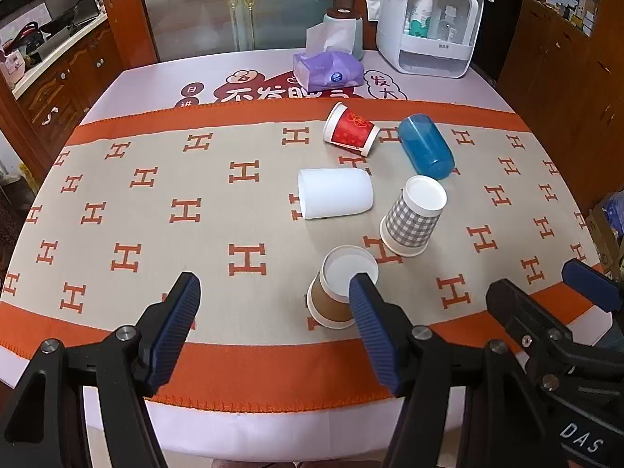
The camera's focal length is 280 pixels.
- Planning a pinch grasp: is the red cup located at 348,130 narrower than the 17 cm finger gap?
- yes
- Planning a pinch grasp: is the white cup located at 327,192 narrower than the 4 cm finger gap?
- no
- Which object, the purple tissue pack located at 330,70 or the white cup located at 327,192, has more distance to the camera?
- the purple tissue pack
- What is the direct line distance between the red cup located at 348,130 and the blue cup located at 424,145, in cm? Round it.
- 13 cm
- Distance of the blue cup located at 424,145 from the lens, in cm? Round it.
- 40 cm
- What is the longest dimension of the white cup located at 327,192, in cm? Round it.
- 10 cm
